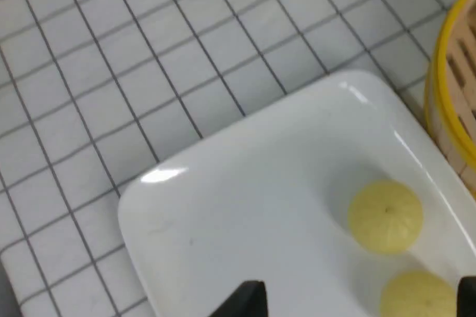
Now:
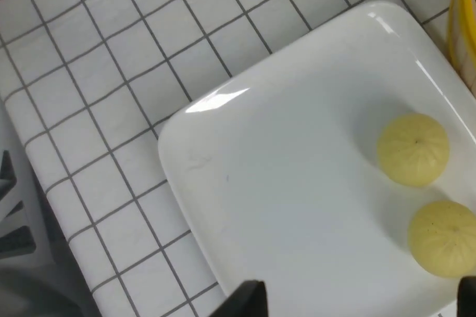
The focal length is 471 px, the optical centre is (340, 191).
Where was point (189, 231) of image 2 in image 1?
[146, 298]
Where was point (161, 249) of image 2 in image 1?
[118, 315]
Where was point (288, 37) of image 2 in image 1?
[262, 100]
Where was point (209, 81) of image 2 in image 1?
[178, 142]
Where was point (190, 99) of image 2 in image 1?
[157, 159]
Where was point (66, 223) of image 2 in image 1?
[19, 286]
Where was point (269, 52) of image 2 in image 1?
[242, 114]
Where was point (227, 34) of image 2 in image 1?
[200, 96]
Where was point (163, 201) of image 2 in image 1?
[123, 265]
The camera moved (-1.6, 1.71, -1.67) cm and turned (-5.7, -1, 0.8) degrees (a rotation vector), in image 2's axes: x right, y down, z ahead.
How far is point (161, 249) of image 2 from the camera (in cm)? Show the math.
Match in image 1: (118, 315)
Lens distortion: small
Corrected for the turn = (118, 315) rotated by (5.7, 1, -0.8) degrees = (134, 268)
Parallax in x = 134 - 161 = -27 px
Pixels from centre = 134 - 340 = -206 px
Depth = (focal length * move right - pixels from centre * move ahead) / parallax = (471 * (-1.6) - (-206) * (-1.67)) / (-27) = (-753.6 - 344.02) / (-27) = -1097.62 / (-27) = 40.7 cm
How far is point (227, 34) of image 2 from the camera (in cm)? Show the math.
Match in image 1: (200, 96)
Lens distortion: small
Corrected for the turn = (200, 96) rotated by (5.7, 1, -0.8) degrees = (204, 49)
Parallax in x = 204 - 227 = -23 px
Pixels from centre = 204 - 340 = -136 px
Depth = (focal length * move right - pixels from centre * move ahead) / parallax = (471 * (-1.6) - (-136) * (-1.67)) / (-23) = (-753.6 - 227.12) / (-23) = -980.72 / (-23) = 42.6 cm
